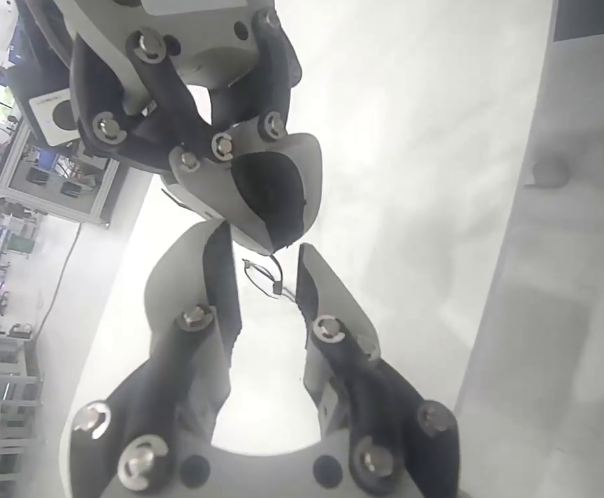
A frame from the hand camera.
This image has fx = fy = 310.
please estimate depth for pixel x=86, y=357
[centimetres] Pixel x=86, y=357 has a depth from the camera of 235.0 centimeters.
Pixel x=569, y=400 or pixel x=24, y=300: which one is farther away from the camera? Comparing pixel x=569, y=400 with pixel x=24, y=300, the object at greater depth is pixel x=24, y=300.
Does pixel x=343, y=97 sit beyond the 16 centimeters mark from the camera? yep
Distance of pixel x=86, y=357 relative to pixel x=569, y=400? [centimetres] The direct distance between pixel x=569, y=400 and pixel x=86, y=357 works out to 293.7 centimeters.
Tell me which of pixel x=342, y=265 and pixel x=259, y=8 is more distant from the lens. Given pixel x=342, y=265 and pixel x=259, y=8, the farther one from the lens is pixel x=342, y=265.
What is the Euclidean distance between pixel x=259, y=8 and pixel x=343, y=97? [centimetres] The vector from pixel x=259, y=8 to pixel x=343, y=97 has a length of 22.1 centimeters.
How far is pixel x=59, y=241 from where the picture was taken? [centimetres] The camera depth at pixel x=59, y=241 is 412.1 centimeters.
